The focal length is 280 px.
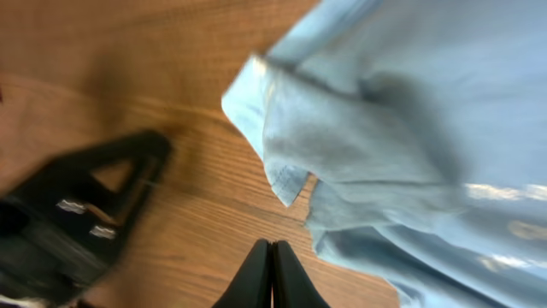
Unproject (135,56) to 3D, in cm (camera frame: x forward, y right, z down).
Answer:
(21.4, -10.5, -7.4)

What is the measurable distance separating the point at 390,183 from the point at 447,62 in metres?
0.065

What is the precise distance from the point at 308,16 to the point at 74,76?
226mm

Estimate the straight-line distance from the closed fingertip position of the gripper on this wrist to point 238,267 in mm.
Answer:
179

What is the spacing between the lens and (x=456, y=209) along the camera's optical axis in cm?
15.1

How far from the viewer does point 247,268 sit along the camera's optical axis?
0.071 m

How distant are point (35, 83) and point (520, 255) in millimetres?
421

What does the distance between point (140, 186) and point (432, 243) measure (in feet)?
0.590

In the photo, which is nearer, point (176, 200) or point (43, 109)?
point (176, 200)

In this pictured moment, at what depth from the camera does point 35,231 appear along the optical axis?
0.138 metres

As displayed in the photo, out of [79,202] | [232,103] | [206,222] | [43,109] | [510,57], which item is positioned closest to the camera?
[510,57]

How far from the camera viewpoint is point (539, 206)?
139 mm

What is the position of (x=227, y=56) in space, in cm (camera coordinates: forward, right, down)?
(18.2, -2.8, -6.3)

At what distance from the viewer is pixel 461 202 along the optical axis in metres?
0.152

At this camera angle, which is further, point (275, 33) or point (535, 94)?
point (275, 33)

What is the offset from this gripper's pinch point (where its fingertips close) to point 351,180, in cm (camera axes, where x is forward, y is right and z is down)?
(4.8, 4.2, -2.0)

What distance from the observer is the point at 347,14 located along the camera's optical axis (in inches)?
5.53

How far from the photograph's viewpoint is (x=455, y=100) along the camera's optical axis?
138 mm

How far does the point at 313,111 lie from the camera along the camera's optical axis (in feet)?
0.453

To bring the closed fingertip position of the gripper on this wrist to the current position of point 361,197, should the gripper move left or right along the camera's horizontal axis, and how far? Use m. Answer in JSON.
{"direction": "right", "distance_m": 0.049}

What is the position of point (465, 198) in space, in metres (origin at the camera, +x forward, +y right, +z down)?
(0.152, 0.107, 0.025)

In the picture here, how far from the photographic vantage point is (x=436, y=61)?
0.135m

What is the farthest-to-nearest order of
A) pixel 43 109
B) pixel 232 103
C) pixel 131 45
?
pixel 43 109
pixel 131 45
pixel 232 103

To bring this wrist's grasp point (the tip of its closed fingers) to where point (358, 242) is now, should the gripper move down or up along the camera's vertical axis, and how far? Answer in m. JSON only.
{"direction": "down", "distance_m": 0.022}

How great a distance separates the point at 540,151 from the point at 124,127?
0.288 metres
